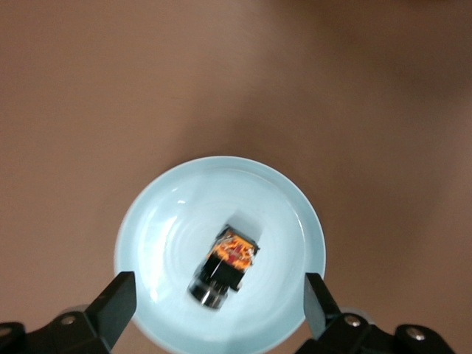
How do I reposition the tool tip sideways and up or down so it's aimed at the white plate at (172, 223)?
Adjust 48 millimeters to the left and 16 millimeters up.

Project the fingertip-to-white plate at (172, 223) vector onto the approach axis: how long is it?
92 millimeters forward.

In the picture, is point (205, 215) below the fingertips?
No.

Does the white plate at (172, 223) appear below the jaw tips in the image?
No.

